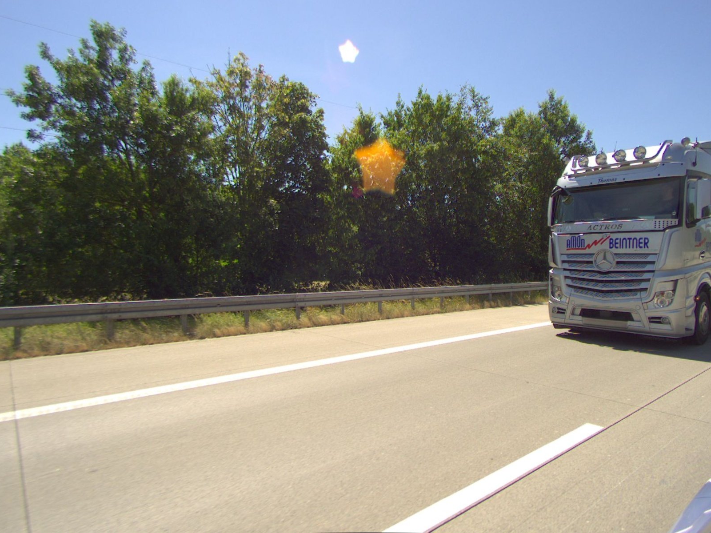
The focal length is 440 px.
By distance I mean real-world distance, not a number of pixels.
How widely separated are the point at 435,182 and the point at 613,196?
900 cm

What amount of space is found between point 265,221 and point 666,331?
1142 cm

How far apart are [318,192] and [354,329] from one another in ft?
37.0

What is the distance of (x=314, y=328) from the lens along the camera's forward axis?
9658 mm

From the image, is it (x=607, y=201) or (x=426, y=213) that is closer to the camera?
(x=607, y=201)

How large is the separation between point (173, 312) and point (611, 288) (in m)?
8.60

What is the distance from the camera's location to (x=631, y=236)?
26.1ft

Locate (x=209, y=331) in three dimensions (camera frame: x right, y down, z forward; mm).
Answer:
(-2958, 1267, 9033)

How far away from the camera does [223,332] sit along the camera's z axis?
909cm

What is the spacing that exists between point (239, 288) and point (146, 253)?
2.96 meters

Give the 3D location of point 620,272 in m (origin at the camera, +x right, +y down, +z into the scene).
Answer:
(4.99, 0.10, 8.16)

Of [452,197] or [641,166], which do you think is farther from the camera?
[452,197]

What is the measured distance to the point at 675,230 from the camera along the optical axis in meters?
7.47

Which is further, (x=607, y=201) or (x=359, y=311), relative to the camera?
(x=359, y=311)

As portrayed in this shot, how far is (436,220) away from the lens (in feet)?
64.3

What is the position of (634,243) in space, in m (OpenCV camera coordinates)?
(5.11, -0.41, 7.92)

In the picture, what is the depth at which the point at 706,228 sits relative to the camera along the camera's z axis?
7985mm

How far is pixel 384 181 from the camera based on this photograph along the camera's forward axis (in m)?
20.8

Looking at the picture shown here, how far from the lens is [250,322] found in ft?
33.7

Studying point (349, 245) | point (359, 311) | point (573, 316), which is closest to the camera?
point (573, 316)

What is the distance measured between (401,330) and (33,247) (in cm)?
992

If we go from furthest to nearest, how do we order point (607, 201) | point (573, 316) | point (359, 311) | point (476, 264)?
1. point (476, 264)
2. point (359, 311)
3. point (607, 201)
4. point (573, 316)

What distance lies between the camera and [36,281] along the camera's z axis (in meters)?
12.6
